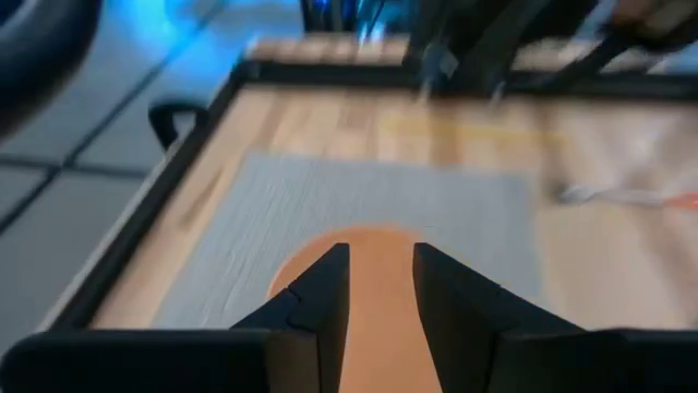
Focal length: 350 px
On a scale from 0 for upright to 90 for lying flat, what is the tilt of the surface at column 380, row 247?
34°

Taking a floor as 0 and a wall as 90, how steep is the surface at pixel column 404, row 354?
3°

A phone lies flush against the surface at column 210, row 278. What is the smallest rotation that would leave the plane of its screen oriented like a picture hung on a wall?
89°

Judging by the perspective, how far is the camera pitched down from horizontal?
48°

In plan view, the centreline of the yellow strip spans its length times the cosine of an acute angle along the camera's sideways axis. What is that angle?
15°

